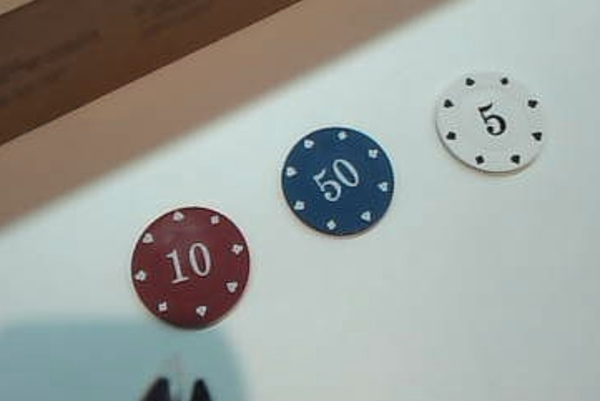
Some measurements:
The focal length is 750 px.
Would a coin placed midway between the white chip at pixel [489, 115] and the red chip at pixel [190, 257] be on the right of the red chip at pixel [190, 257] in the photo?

yes

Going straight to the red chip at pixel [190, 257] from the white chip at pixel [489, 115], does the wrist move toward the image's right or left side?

left

